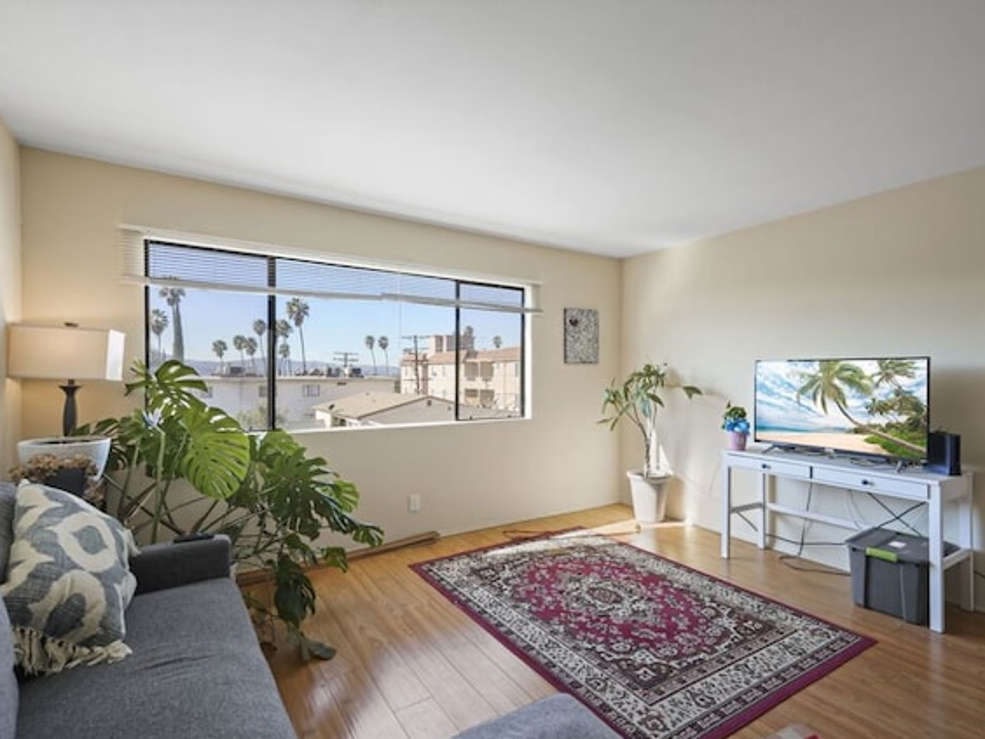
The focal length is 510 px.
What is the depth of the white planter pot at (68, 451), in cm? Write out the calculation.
Edges: (16, 445), (108, 457)
Real size ≈ 38.3 cm
Size in the image = sqrt((108 - 16)^2 + (457 - 445)^2) = 93 px
Distance from the camera = focal length * real size / size in the image = 510 * 38.3 / 93 = 210.0 cm
